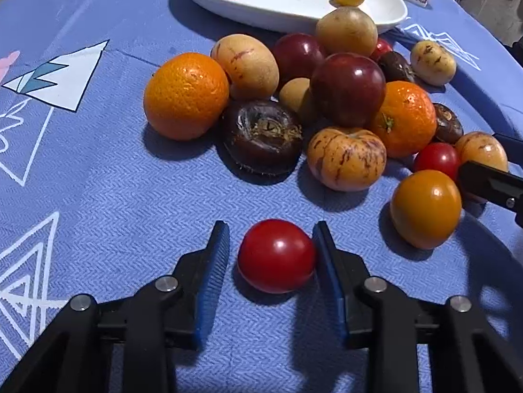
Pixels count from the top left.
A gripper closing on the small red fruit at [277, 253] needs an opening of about one inch.
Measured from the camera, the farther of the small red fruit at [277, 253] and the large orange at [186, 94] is the large orange.
